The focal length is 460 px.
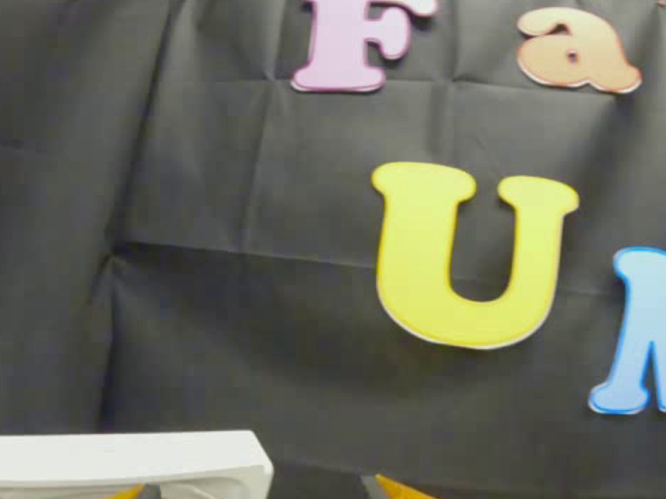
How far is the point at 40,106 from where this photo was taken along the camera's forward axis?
2.256 ft

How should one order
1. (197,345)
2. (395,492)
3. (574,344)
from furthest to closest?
(197,345) > (574,344) > (395,492)

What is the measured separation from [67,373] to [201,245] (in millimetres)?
414

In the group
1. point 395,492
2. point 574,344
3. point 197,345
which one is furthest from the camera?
point 197,345

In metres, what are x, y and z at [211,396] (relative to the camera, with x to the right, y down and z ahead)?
(-0.236, 0.331, 0.827)

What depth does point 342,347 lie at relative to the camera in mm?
787

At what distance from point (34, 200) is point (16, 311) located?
0.240 metres

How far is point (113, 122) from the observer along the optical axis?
85.8 centimetres

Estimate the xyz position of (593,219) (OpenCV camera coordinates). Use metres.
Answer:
(0.478, -0.072, 0.727)

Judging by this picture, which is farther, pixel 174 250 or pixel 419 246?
pixel 174 250

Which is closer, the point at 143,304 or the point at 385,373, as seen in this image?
the point at 385,373

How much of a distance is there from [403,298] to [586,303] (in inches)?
13.22

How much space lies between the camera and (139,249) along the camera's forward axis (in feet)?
2.965

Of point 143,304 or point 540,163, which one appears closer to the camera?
point 540,163

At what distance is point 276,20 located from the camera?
93.8cm

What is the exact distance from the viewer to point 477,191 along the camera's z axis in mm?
788

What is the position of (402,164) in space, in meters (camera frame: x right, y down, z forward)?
(0.131, -0.177, 0.815)

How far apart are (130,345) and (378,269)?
55.6cm

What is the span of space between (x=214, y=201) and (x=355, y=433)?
1.904ft

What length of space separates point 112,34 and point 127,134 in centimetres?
28.2

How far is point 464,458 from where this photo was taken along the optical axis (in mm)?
708

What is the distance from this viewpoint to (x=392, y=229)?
2.612 ft

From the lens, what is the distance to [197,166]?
907 millimetres
